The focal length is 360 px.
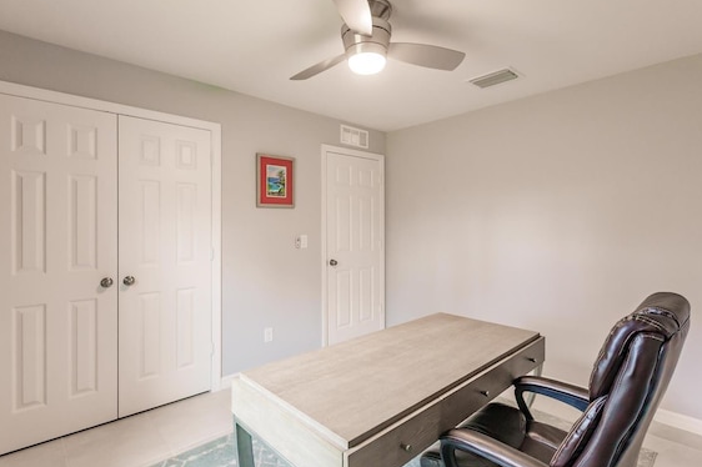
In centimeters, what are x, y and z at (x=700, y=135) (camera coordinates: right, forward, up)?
(219, 222, 61)

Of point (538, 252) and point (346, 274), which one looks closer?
point (538, 252)

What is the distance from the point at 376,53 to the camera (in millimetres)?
1700

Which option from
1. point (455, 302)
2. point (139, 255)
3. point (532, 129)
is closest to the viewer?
point (139, 255)

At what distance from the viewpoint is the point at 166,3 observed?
5.85ft

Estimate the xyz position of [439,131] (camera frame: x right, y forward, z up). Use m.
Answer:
(0.90, 3.65, 1.03)

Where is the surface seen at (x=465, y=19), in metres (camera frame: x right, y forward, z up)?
(0.60, 1.88, 1.11)

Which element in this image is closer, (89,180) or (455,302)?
(89,180)

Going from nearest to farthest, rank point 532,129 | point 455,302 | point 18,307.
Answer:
point 18,307, point 532,129, point 455,302

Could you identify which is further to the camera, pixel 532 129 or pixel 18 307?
pixel 532 129

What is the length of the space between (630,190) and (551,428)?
1.84 metres

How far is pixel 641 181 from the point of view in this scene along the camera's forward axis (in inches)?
96.2

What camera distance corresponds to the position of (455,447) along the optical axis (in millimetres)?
1199

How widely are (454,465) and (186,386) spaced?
224 cm

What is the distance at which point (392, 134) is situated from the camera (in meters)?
4.13

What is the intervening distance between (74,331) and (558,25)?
3327 millimetres

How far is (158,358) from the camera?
8.53 feet

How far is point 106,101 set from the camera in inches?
92.6

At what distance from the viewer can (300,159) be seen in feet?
11.1

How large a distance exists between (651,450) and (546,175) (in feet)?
6.36

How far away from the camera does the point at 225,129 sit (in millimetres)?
2892

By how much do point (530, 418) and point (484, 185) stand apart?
2.16 m

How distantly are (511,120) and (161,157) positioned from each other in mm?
2795
